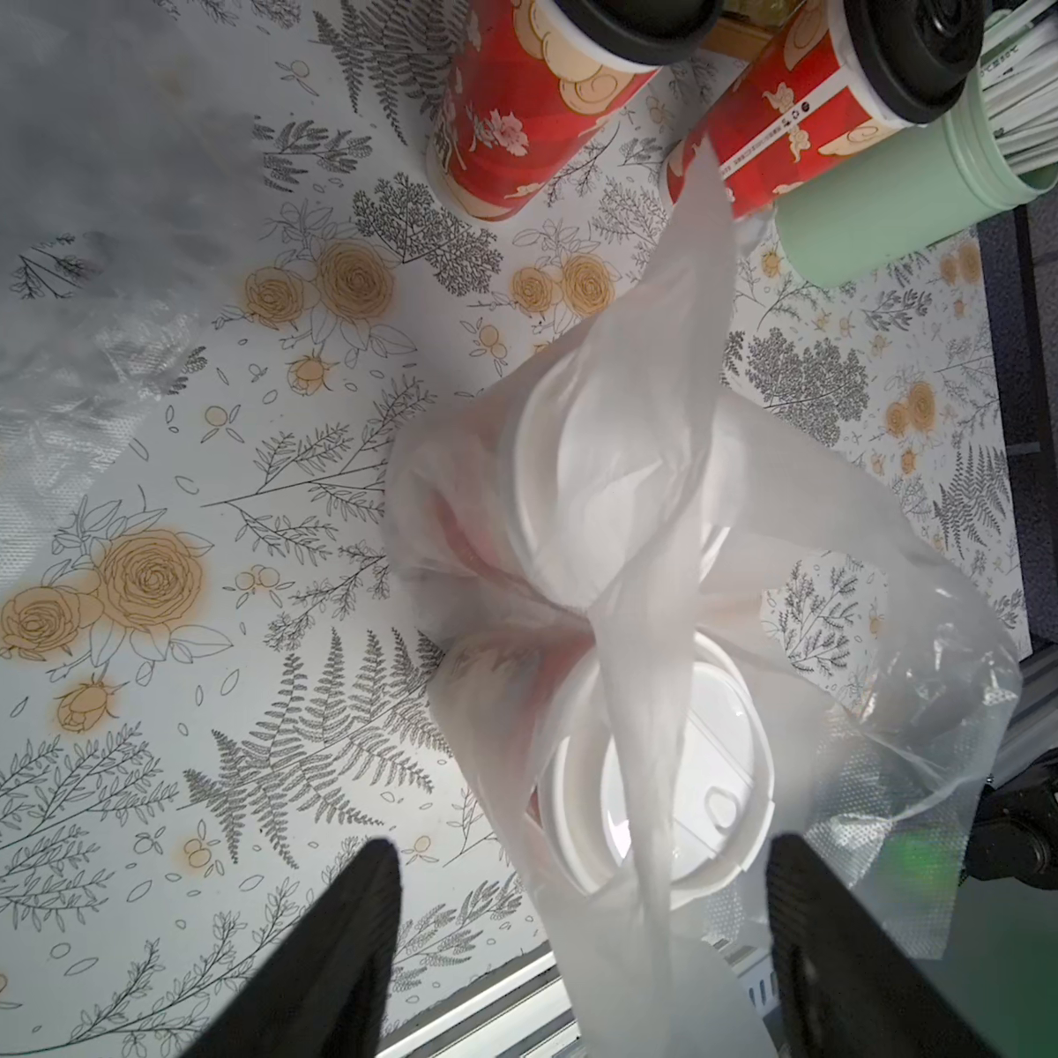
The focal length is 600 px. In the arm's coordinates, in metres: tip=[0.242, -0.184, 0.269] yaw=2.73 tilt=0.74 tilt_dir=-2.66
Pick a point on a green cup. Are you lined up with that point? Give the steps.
Green cup: at (934, 182)
Going straight down, the gripper lands at: (338, 665)
Error right in the picture ≈ 0.329 m
Error up in the picture ≈ 0.279 m
Picture right, in the arm's axes = (cos(yaw), sin(yaw)) = (cos(2.73), sin(2.73)) = (-0.916, 0.400)
Picture up, in the arm's axes = (-sin(yaw), cos(yaw)) = (-0.400, -0.916)
Move = error right × picture right + error up × picture up = 0.329 × (-0.916, 0.400) + 0.279 × (-0.400, -0.916) = (-0.413, -0.124) m
Goal = tip + move = (0.242, -0.184) + (-0.413, -0.124) = (-0.171, -0.308) m
Length of the move = √((-0.413)² + (-0.124)²) = 0.431 m
Lined up (within 0.02 m)? 0.431 ≥ 0.02, so no
